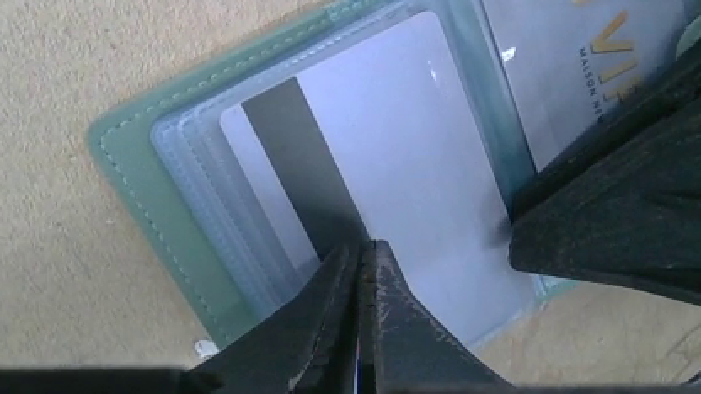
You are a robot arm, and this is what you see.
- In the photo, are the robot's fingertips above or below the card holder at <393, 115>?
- below
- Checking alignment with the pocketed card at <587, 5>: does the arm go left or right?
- right
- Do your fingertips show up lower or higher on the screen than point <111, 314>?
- higher
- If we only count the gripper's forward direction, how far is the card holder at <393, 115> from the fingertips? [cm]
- 2.9 cm
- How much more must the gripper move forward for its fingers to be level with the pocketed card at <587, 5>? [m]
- 0.061 m
